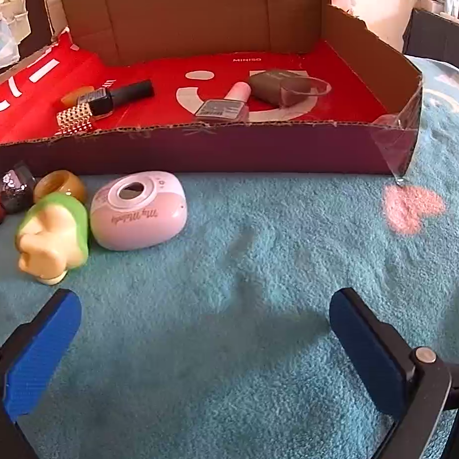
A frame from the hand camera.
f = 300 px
Question: Please tell me the depth of the pink nail polish bottle as seen from the camera. Measure in centimeters.
Answer: 20.0

Question: What's the minimum gripper opening that fits around the pink compact? Measure in centimeters.
Answer: 4.8

Question: Which is closer to the camera if you compare the teal cloth and the pink compact?
Answer: teal cloth

